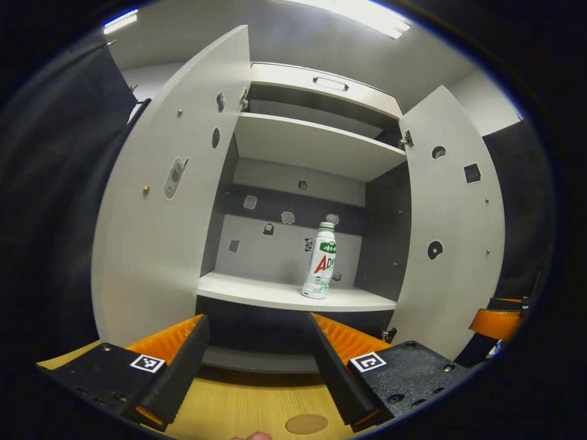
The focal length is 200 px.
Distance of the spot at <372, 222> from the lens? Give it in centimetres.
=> About 67.5 centimetres
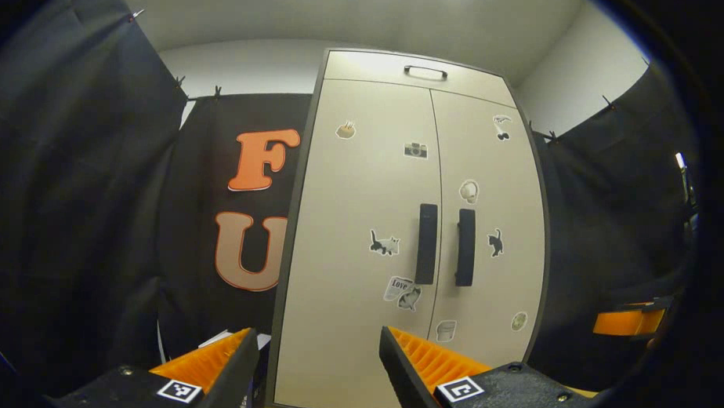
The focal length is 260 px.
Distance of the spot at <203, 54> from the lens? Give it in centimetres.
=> About 170.8 centimetres
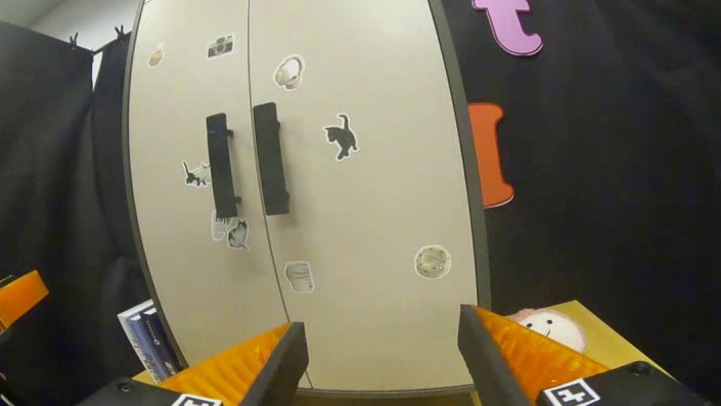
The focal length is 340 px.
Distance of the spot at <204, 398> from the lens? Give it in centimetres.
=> About 7.7 centimetres
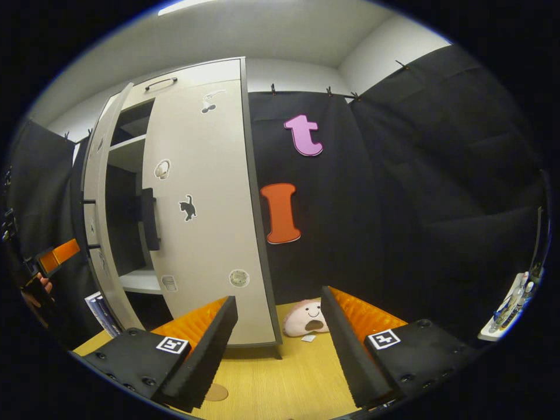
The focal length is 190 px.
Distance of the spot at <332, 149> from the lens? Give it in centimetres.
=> About 94.2 centimetres
